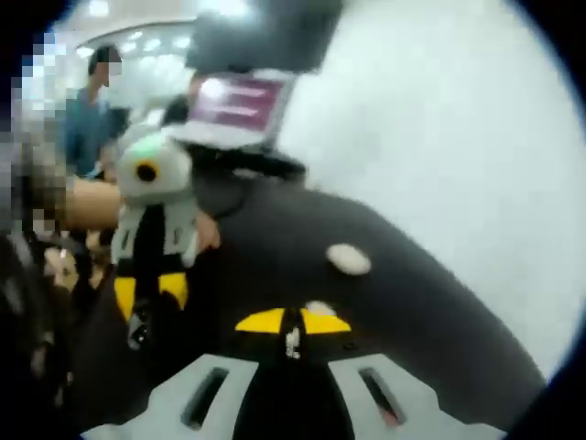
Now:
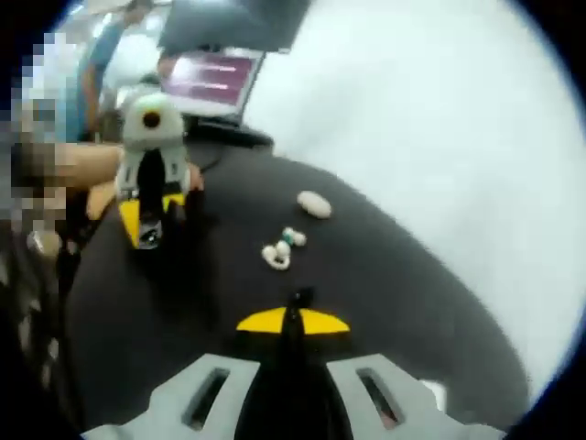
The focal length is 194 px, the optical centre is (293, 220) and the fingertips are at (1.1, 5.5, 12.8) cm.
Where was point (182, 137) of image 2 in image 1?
[189, 189]
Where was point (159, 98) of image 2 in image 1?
[155, 145]
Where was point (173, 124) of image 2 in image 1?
[174, 175]
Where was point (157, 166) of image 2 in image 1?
[159, 227]
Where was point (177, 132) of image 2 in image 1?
[180, 185]
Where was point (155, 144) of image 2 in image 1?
[155, 199]
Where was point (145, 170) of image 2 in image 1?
[144, 232]
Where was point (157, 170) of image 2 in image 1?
[158, 231]
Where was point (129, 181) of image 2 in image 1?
[126, 247]
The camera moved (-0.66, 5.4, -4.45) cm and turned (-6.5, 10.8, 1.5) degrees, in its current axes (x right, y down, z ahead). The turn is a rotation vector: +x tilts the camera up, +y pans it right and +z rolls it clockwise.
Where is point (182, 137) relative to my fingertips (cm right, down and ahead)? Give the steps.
Match in image 1: (189, 189)
Lens distortion: too large to triangulate
Depth ≈ 18.9 cm
Right of the camera ≈ -13.2 cm
Down from the camera ≈ -9.8 cm
From the fingertips = (right, down, depth) − fingertips = (-13.2, -9.8, 18.9) − (1.1, 5.5, 12.8) = (-14.3, -15.3, 6.1) cm
If I closed now, would that point be between the fingertips? no
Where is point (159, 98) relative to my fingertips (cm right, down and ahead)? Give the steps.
Match in image 1: (155, 145)
Lens distortion: too large to triangulate
Depth ≈ 14.0 cm
Right of the camera ≈ -14.4 cm
Down from the camera ≈ -13.1 cm
From the fingertips = (right, down, depth) − fingertips = (-14.4, -13.1, 14.0) − (1.1, 5.5, 12.8) = (-15.5, -18.6, 1.2) cm
If I closed now, would that point be between the fingertips? no
